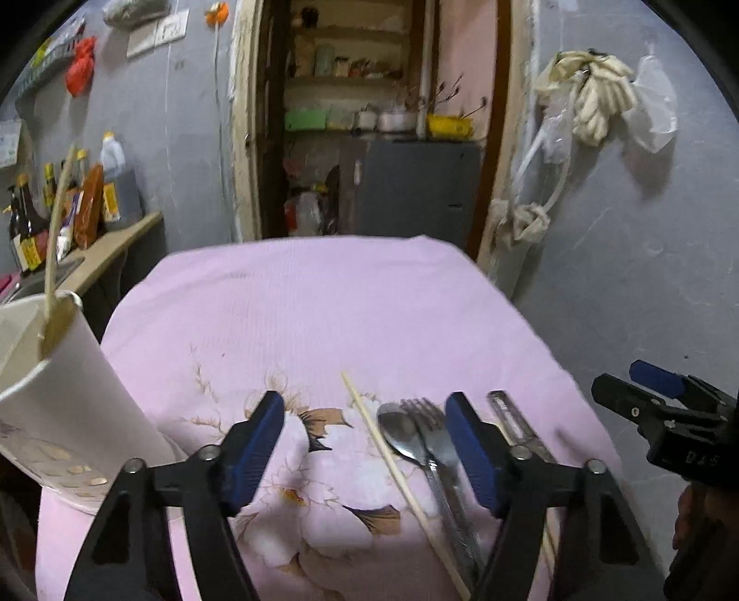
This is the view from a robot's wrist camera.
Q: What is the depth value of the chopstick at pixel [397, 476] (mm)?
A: 151
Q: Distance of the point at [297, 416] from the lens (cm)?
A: 17.6
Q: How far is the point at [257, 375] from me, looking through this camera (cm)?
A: 20.3
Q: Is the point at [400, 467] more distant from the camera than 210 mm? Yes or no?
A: no
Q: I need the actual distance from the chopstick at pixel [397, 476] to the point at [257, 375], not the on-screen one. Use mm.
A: 125
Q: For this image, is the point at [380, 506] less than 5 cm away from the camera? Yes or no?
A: no
